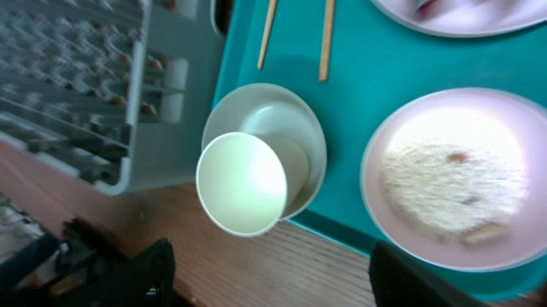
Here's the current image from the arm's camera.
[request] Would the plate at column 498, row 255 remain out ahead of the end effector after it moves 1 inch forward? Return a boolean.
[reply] True
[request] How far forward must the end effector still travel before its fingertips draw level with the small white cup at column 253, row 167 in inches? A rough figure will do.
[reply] Roughly 5 inches ahead of the tips.
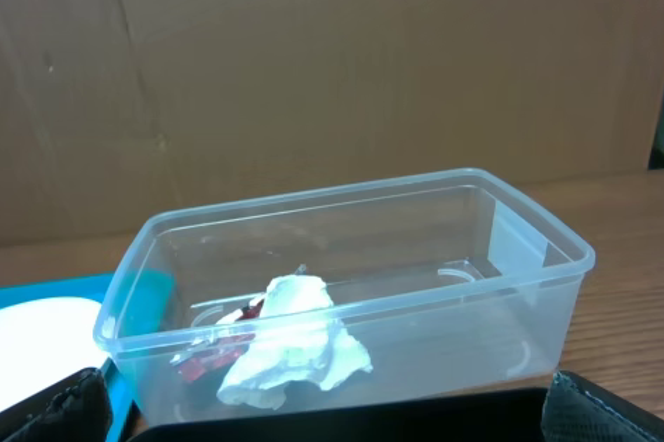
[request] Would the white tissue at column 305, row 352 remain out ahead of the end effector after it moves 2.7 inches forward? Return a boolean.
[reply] True
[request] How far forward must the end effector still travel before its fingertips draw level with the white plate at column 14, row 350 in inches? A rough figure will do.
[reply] Roughly 10 inches ahead of the tips.
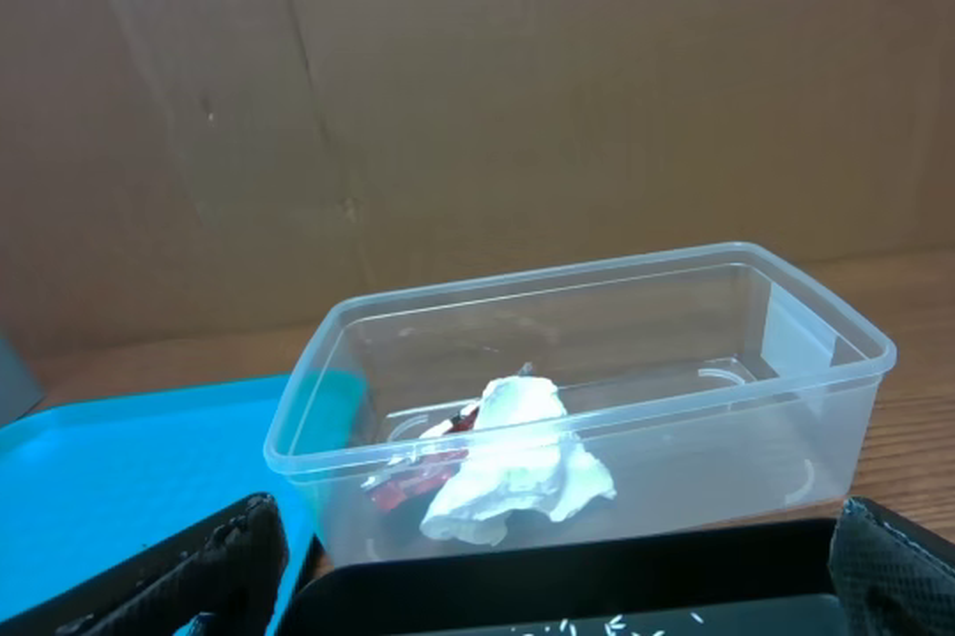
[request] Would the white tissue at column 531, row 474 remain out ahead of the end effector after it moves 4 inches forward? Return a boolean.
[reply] True
